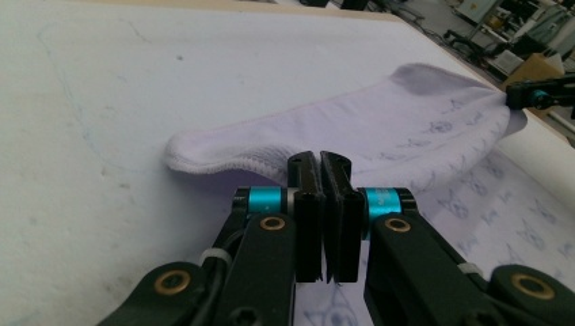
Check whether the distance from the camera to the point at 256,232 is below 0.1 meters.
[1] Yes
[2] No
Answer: 1
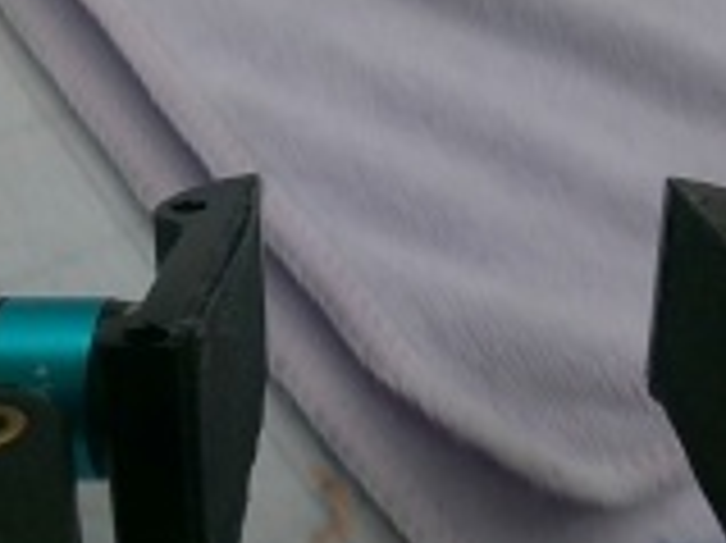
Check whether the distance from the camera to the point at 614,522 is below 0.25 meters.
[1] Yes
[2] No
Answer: 1
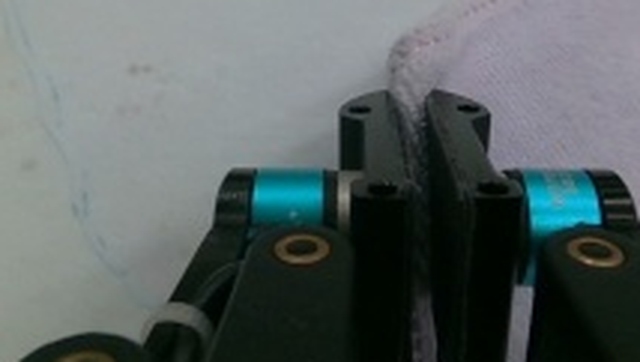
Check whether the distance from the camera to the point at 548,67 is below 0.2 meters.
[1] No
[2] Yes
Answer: 2
